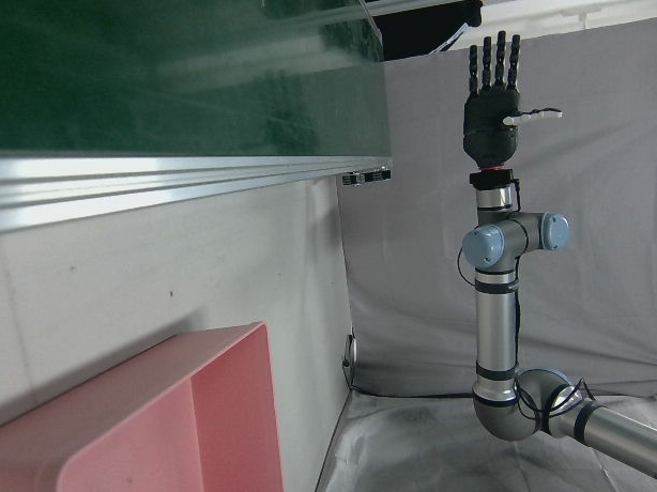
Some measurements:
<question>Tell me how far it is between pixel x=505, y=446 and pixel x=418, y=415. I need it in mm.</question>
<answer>~242 millimetres</answer>
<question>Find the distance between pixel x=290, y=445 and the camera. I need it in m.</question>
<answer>~0.922 metres</answer>
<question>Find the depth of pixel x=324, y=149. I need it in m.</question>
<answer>~0.492 metres</answer>
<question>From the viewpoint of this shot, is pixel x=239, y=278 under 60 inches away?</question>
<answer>yes</answer>
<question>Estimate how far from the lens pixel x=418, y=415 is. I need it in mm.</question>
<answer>~1371 millimetres</answer>
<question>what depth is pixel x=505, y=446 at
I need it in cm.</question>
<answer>~121.9 centimetres</answer>
